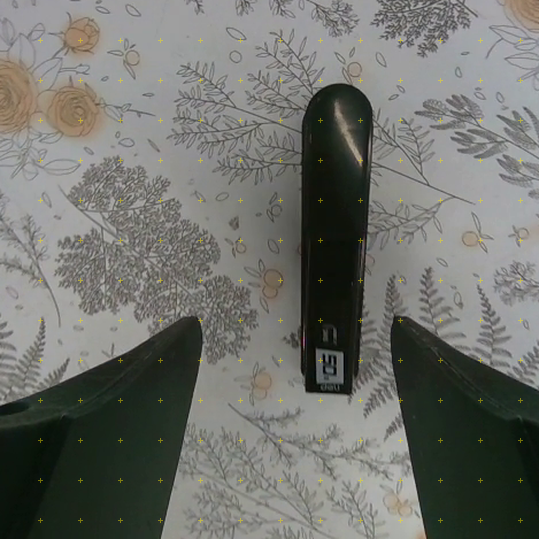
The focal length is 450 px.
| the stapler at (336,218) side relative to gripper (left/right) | right |
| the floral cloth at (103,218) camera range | 25 cm |
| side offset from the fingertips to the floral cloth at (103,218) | 11 cm left |
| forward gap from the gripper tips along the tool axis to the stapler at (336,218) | 6 cm |
